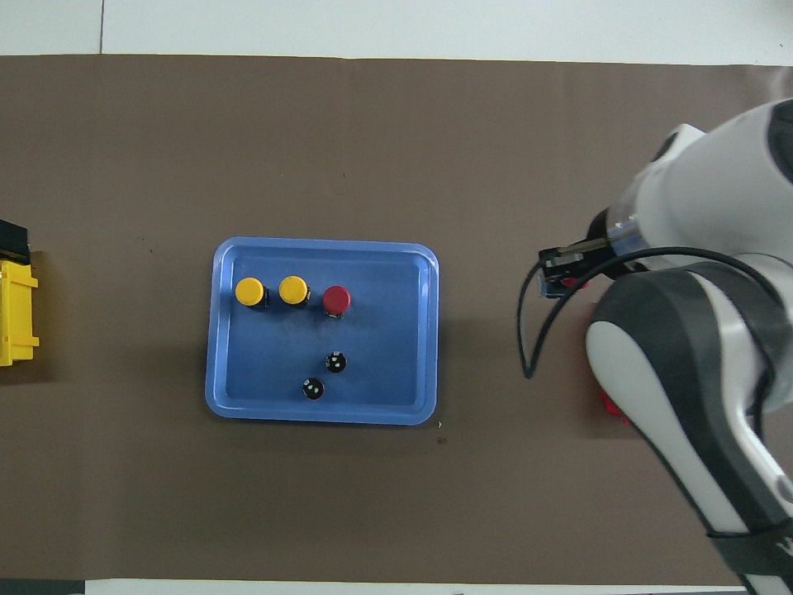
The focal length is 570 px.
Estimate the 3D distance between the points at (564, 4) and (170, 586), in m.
1.081
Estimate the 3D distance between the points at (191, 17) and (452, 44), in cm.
42.2
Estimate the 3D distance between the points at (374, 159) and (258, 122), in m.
0.192
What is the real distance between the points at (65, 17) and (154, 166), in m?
0.291
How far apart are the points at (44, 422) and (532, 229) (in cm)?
79.0
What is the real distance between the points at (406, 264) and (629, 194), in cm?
42.3
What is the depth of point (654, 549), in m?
0.814
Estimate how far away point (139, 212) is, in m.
0.877
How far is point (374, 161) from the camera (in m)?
0.882
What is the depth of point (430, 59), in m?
0.893
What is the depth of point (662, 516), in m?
0.817
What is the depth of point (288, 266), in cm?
85.9
